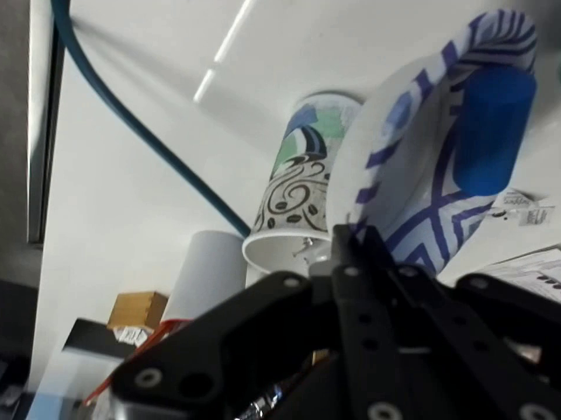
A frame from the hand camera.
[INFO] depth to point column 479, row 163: 213 millimeters
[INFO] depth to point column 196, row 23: 267 millimeters
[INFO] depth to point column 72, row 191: 477 millimeters
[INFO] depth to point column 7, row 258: 2453 millimeters
